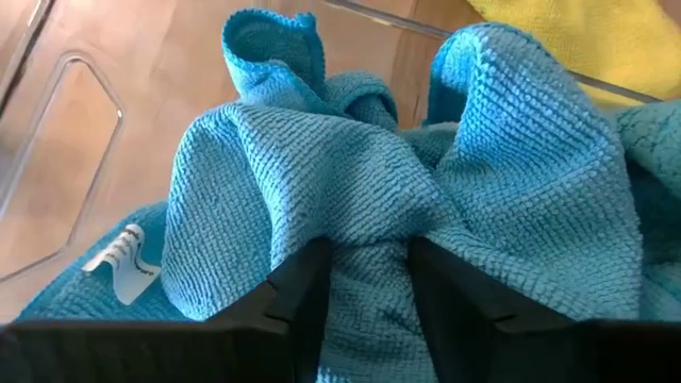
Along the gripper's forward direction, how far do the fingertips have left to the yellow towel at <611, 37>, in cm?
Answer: about 8.8cm
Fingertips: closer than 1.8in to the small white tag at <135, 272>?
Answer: no
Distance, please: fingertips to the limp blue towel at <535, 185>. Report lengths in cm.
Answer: about 5.0cm
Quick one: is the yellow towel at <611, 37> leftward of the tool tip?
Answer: no
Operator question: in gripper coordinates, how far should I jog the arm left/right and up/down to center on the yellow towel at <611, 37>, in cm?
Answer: 12.1cm right; 7.1cm up
